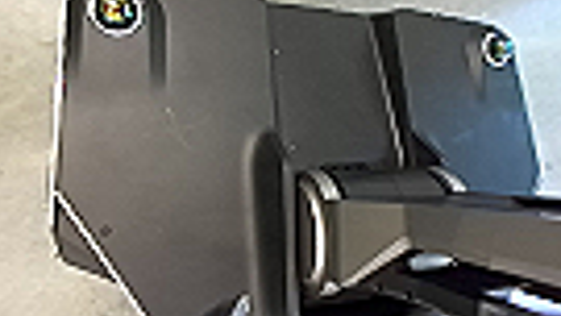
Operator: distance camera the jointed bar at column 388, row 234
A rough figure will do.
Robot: I'd estimate 293 millimetres.
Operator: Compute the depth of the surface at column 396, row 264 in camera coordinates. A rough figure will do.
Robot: It's 303 millimetres away.
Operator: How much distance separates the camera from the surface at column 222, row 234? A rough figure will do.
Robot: 403 millimetres.
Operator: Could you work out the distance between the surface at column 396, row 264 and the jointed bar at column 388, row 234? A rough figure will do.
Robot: Close to 29 millimetres.
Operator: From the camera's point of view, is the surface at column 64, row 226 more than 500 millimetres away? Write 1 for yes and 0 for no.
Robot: 0
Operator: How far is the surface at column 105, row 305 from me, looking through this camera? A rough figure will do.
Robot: It's 679 millimetres away.
